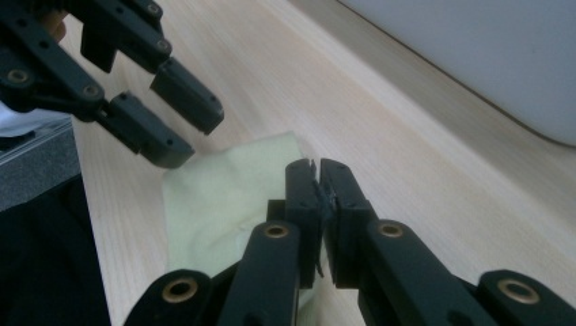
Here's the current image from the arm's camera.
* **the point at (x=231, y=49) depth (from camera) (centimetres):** 24.8
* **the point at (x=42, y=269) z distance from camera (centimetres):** 26.4
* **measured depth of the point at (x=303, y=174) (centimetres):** 8.7
